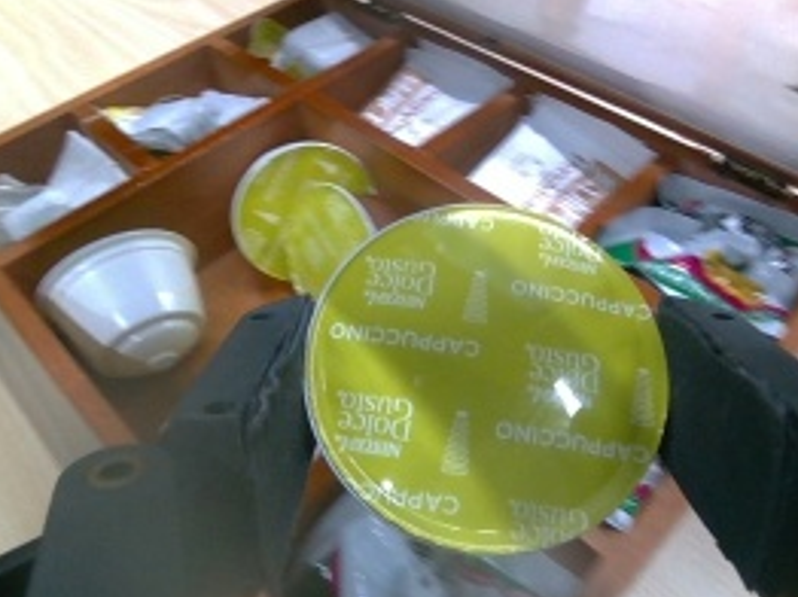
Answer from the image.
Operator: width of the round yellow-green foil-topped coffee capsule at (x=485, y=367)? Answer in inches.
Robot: 1.8 inches.
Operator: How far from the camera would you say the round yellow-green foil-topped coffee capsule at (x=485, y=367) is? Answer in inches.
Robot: 3.4 inches.
